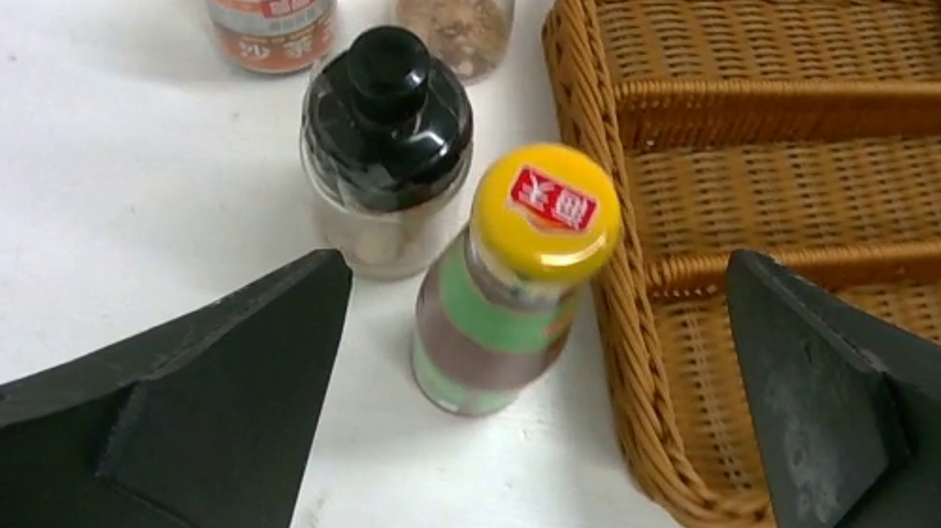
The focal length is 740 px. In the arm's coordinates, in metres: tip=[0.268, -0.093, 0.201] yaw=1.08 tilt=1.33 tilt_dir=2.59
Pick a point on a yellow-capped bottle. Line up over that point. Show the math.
Yellow-capped bottle: at (498, 298)
Spot straight below the gripper: (515, 297)
Error right in the picture ≈ -0.003 m
Error up in the picture ≈ 0.003 m
Picture right, in the arm's axes = (cos(yaw), sin(yaw)) = (cos(1.08), sin(1.08)) = (0.471, 0.882)
Picture up, in the arm's axes = (-sin(yaw), cos(yaw)) = (-0.882, 0.471)
Move = error right * picture right + error up * picture up = -0.003 * (0.471, 0.882) + 0.003 * (-0.882, 0.471) = (-0.004, -0.001) m
Target = tip + move = (0.268, -0.093) + (-0.004, -0.001) = (0.264, -0.094) m
Distance to move = sqrt((-0.004)^2 + (-0.001)^2) = 0.004 m
Lined up before moving (within 0.02 m)? 0.004 < 0.02, so yes
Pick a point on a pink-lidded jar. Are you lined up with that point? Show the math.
Pink-lidded jar: at (455, 0)
Spot straight below the gripper: (515, 297)
Error right in the picture ≈ -0.013 m
Error up in the picture ≈ 0.167 m
Picture right, in the arm's axes = (cos(yaw), sin(yaw)) = (cos(1.08), sin(1.08)) = (0.471, 0.882)
Picture up, in the arm's axes = (-sin(yaw), cos(yaw)) = (-0.882, 0.471)
Move = error right * picture right + error up * picture up = -0.013 * (0.471, 0.882) + 0.167 * (-0.882, 0.471) = (-0.153, 0.067) m
Target = tip + move = (0.268, -0.093) + (-0.153, 0.067) = (0.115, -0.026) m
Distance to move = sqrt((-0.153)^2 + 0.067^2) = 0.167 m
Lined up (within 0.02 m)? 0.167 >= 0.02, so no
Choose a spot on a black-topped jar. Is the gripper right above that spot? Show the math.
Black-topped jar: at (389, 123)
Spot straight below the gripper: (515, 297)
Error right in the picture ≈ -0.034 m
Error up in the picture ≈ 0.072 m
Picture right, in the arm's axes = (cos(yaw), sin(yaw)) = (cos(1.08), sin(1.08)) = (0.471, 0.882)
Picture up, in the arm's axes = (-sin(yaw), cos(yaw)) = (-0.882, 0.471)
Move = error right * picture right + error up * picture up = -0.034 * (0.471, 0.882) + 0.072 * (-0.882, 0.471) = (-0.080, 0.004) m
Target = tip + move = (0.268, -0.093) + (-0.080, 0.004) = (0.188, -0.089) m
Distance to move = sqrt((-0.080)^2 + 0.004^2) = 0.080 m
Lined up (within 0.02 m)? 0.080 >= 0.02, so no
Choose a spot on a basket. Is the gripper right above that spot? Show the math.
Basket: at (917, 114)
Spot straight below the gripper: (515, 297)
Error right in the picture ≈ 0.237 m
Error up in the picture ≈ 0.154 m
Picture right, in the arm's axes = (cos(yaw), sin(yaw)) = (cos(1.08), sin(1.08)) = (0.471, 0.882)
Picture up, in the arm's axes = (-sin(yaw), cos(yaw)) = (-0.882, 0.471)
Move = error right * picture right + error up * picture up = 0.237 * (0.471, 0.882) + 0.154 * (-0.882, 0.471) = (-0.024, 0.282) m
Target = tip + move = (0.268, -0.093) + (-0.024, 0.282) = (0.244, 0.189) m
Distance to move = sqrt((-0.024)^2 + 0.282^2) = 0.283 m
Lined up (within 0.02 m)? 0.283 >= 0.02, so no
